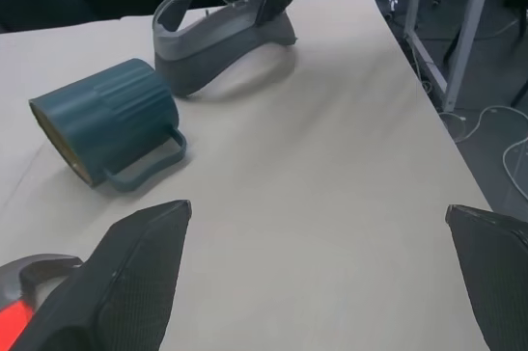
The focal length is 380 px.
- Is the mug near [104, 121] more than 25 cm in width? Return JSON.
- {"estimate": false}
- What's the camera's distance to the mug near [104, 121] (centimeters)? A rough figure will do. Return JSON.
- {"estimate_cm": 29}
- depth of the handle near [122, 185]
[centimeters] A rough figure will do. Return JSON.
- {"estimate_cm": 32}
